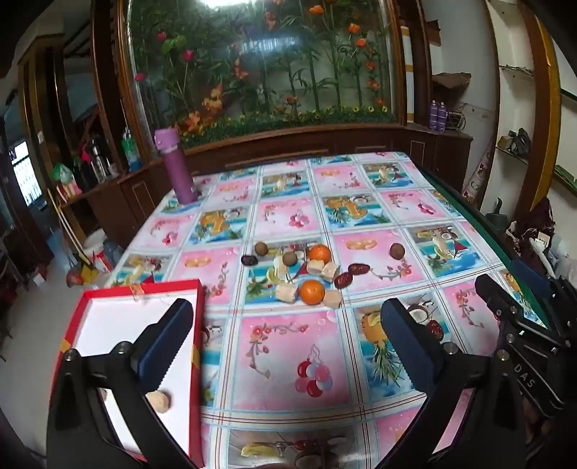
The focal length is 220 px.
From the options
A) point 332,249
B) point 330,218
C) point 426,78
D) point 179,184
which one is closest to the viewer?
point 332,249

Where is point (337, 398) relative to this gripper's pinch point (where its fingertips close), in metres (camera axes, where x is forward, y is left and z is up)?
(0.048, -0.052, -0.128)

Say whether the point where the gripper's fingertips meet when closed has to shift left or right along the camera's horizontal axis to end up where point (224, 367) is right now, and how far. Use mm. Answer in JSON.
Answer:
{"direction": "left", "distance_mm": 72}

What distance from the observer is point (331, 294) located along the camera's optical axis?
274 millimetres

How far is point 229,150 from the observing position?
1.253 meters

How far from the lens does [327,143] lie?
1.274 metres

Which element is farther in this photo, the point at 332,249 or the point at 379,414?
the point at 332,249

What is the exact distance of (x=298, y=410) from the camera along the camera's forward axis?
173 millimetres

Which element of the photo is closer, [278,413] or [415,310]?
[278,413]

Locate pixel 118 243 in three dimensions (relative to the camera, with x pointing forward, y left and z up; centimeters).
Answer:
(142.7, 135.7, -4.3)

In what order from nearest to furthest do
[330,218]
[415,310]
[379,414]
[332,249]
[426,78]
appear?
[379,414] < [415,310] < [332,249] < [330,218] < [426,78]

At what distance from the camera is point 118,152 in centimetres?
114.9

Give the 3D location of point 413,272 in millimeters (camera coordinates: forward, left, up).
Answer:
(296, -194, -53)

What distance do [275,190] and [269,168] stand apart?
132mm

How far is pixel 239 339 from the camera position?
251 mm

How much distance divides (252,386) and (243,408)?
2.9cm

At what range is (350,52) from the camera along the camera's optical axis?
1.005m

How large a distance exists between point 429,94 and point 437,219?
136.7cm

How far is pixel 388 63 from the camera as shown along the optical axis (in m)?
1.028

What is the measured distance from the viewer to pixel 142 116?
110.6 centimetres

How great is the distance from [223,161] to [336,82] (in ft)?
2.936

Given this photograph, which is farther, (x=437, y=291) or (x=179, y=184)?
(x=179, y=184)

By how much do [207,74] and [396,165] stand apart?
3.948ft

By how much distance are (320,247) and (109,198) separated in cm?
158.9

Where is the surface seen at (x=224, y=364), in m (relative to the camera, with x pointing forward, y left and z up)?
(0.224, 0.073, -0.149)

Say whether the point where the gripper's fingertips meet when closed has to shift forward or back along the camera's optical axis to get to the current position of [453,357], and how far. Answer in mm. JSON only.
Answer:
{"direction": "back", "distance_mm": 77}

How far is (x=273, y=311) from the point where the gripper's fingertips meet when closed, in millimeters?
163
